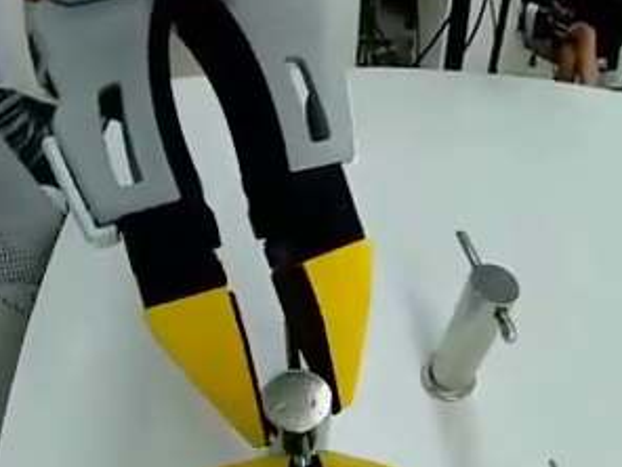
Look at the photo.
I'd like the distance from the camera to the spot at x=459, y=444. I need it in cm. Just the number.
16.5

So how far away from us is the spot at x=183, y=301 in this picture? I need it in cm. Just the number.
9.9

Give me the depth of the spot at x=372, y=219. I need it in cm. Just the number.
27.6

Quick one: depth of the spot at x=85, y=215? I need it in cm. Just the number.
9.5

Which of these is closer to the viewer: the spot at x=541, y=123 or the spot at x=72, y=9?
spot at x=72, y=9

